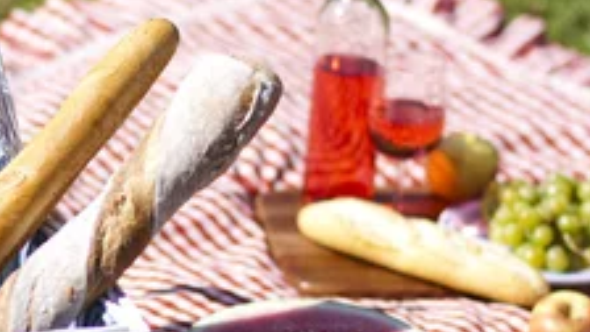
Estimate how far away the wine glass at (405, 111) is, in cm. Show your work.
Edges: (416, 49), (402, 161)
Actual size ≈ 26.3 cm
Apparent size = √((416 − 402)² + (161 − 49)²) = 113 px
Focal length ≈ 1890 px
Distance from the camera = focal length × actual size / apparent size = 1890 × 26.3 / 113 = 439.9 cm
